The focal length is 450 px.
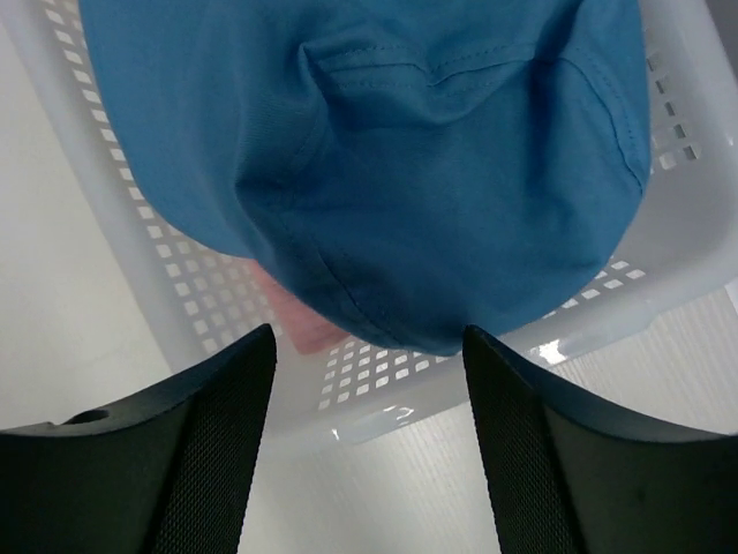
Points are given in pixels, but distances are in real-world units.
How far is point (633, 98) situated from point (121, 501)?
20.0 centimetres

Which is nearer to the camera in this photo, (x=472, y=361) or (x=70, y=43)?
(x=472, y=361)

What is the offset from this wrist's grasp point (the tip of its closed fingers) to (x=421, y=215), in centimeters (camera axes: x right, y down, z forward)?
(1.8, -4.1, 1.6)

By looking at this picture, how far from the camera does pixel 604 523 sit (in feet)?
0.208

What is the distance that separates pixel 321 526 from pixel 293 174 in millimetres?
288

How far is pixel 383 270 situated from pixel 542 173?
8.3 centimetres

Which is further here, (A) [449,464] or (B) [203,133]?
(A) [449,464]

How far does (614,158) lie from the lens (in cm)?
17.0

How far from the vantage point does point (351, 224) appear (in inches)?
5.59

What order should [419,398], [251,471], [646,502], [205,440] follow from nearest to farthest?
[646,502] → [205,440] → [251,471] → [419,398]

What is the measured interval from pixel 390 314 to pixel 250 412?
5.1 cm

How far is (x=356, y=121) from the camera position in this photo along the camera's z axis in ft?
0.507

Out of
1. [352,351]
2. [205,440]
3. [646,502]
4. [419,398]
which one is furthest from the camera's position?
[352,351]

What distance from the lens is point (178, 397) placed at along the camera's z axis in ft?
0.284

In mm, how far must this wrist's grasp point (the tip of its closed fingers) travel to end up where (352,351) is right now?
115

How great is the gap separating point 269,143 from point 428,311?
7.2 cm

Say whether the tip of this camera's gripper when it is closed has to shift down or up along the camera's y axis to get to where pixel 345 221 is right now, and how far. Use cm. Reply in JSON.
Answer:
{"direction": "up", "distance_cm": 3.5}

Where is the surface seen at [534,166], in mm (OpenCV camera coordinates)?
(64, -45, 180)

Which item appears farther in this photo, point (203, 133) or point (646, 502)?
point (203, 133)

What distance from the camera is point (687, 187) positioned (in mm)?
201

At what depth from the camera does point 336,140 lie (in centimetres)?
14.8

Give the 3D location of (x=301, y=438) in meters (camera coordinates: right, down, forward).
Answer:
(-0.034, 0.074, 0.210)

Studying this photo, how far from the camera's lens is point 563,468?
72mm

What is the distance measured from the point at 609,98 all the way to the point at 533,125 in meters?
0.028

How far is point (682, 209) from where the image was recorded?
0.660 ft

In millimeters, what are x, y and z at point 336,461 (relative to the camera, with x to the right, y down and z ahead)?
(-27, 129, 321)

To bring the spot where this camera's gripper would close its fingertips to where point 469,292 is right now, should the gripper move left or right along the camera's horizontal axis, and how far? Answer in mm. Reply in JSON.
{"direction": "right", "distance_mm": 35}
